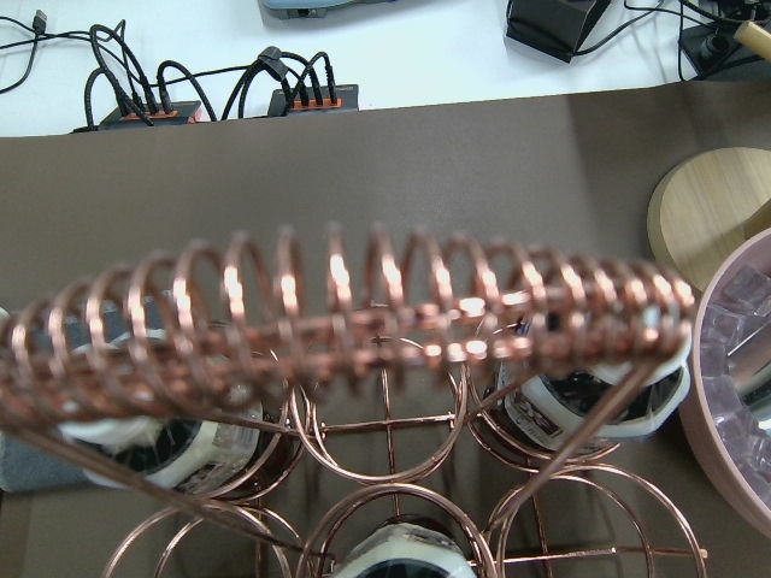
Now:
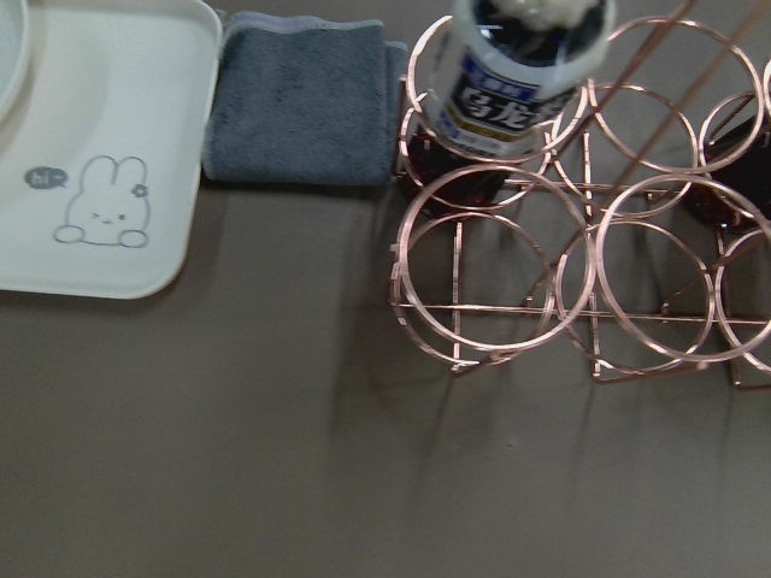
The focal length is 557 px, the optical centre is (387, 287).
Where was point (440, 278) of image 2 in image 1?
[225, 561]
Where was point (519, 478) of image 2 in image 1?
out of view
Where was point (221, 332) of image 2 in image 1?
out of view
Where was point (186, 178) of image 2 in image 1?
out of view
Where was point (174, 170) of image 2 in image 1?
out of view
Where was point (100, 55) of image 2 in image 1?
out of view
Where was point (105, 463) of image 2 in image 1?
out of view
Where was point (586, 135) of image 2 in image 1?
hidden
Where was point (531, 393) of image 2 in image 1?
out of view
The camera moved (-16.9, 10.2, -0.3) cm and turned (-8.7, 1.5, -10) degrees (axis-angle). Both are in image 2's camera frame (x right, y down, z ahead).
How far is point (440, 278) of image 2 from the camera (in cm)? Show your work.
Same point in image 1: (225, 561)
Lens distortion: small
Without the rotation = (225, 561) rotated by (8.7, -1.5, 10) degrees = (183, 434)
Shift in x = 183 − 440 = -257 px
Pixels from centre = 183 − 387 = -204 px
Depth = (focal length × move right − pixels from centre × move ahead) ÷ shift = (557 × (-16.9) − (-204) × (-0.3)) ÷ (-257) = (-9413.3 − 61.2) ÷ (-257) = -9474.5 ÷ (-257) = 36.9 cm
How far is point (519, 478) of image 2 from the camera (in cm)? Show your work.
Same point in image 1: out of view, so can't triangulate
Depth by eye ≈ 33.9 cm
